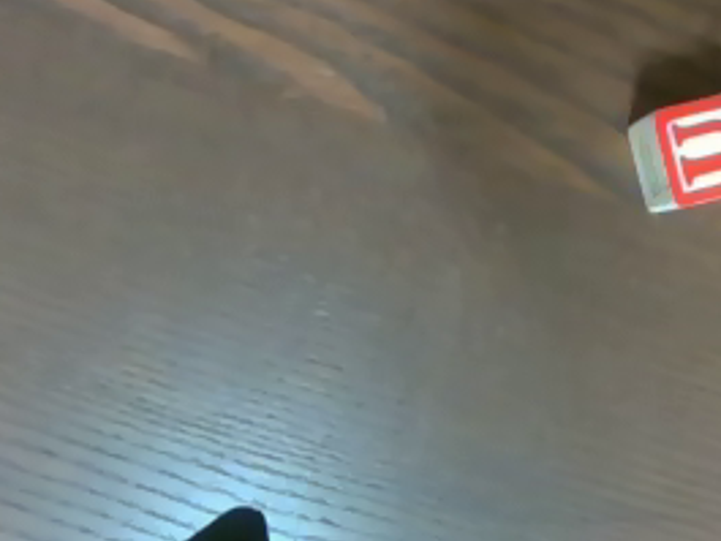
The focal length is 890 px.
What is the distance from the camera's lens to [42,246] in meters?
0.292

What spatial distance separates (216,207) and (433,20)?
0.299 feet

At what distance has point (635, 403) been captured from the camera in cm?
28.3

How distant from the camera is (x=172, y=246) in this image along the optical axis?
290 millimetres

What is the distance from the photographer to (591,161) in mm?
283

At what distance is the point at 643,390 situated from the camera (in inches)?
11.13

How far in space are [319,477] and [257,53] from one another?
0.135 m

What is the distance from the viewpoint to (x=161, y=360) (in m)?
0.290

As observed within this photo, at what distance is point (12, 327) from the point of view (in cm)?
29.2

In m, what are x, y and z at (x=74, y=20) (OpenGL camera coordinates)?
(-0.086, 0.077, -0.291)

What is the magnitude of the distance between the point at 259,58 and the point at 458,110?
0.064 meters

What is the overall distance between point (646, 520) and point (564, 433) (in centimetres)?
4.1

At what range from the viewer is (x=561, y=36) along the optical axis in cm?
28.3

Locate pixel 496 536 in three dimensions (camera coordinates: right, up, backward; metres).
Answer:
(0.045, -0.086, -0.285)

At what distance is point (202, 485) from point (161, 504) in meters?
0.013

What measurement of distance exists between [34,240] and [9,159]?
2.6 centimetres

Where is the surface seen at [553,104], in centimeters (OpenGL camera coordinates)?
(6.3, 5.4, -28.3)

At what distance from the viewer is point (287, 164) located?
288 mm
